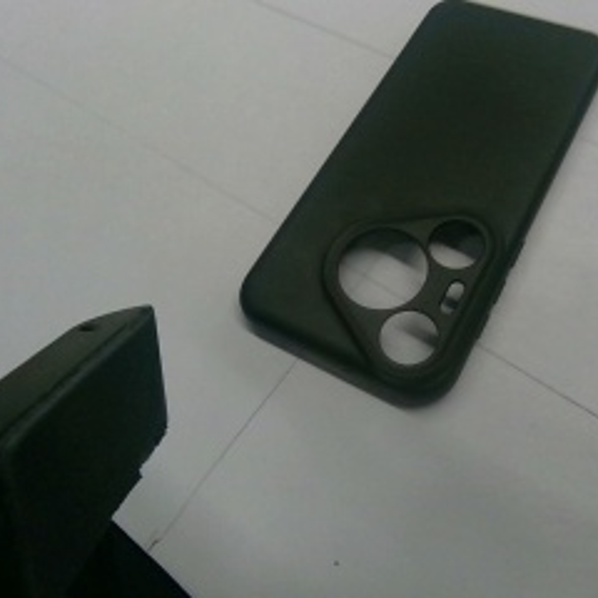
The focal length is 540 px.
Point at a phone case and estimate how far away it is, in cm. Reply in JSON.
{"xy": [374, 280], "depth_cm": 19.0}
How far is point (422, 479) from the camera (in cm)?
16.1
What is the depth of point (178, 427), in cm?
17.5
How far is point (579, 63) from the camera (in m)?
0.21
